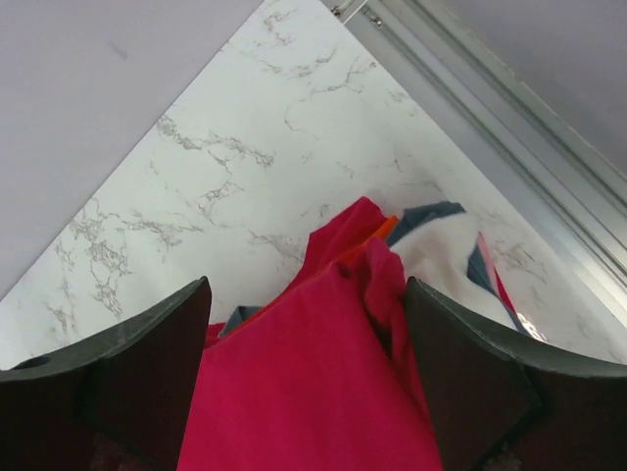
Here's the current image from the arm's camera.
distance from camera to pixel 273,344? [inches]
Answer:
7.7 in.
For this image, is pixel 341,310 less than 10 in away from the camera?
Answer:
Yes.
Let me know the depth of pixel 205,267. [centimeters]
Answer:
37.5 cm.
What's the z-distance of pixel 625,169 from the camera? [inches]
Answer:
10.6 in.
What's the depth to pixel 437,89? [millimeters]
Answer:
321 mm.
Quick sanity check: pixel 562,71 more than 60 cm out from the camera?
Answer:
No.
